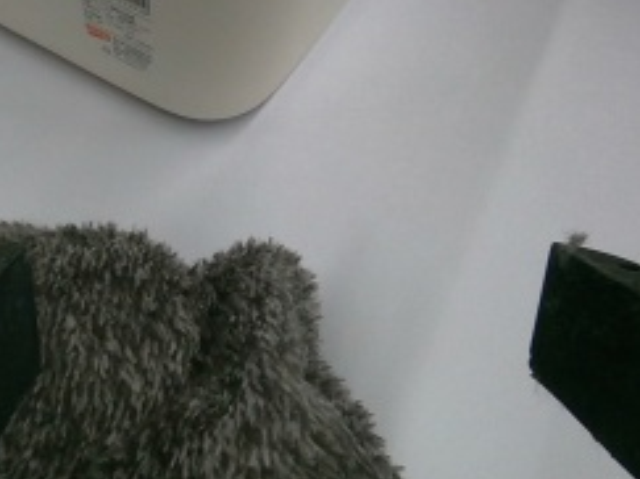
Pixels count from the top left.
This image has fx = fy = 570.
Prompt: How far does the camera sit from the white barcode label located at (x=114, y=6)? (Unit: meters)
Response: Its depth is about 0.172 m.

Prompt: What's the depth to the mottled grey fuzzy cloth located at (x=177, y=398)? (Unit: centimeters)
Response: The depth is 12.4 cm.

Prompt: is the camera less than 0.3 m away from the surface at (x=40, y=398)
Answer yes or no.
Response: yes

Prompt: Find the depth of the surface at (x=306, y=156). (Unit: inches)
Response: It's roughly 8.9 in from the lens.

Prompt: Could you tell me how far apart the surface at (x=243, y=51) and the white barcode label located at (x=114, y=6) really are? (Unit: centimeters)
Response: Estimated: 4.3 cm.

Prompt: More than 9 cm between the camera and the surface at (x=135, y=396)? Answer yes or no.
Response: yes

